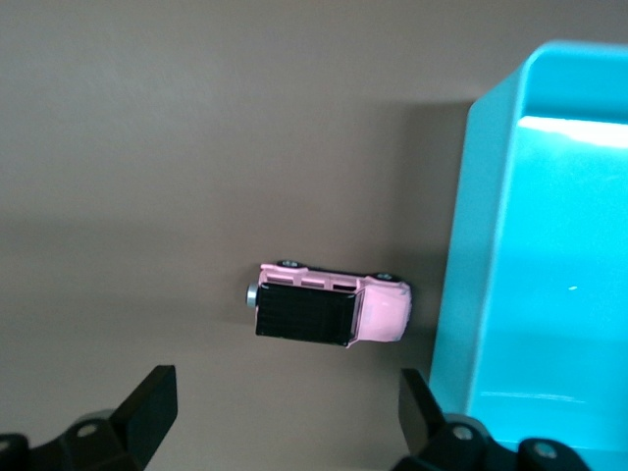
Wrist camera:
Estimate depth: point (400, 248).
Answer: 32 centimeters
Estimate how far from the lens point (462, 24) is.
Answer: 29 centimeters
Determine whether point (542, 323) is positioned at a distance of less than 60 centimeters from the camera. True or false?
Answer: true
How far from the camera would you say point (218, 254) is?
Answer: 32 centimeters
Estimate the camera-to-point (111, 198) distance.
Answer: 31 centimeters
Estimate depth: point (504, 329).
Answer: 33 centimeters
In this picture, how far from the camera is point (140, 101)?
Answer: 30 centimeters
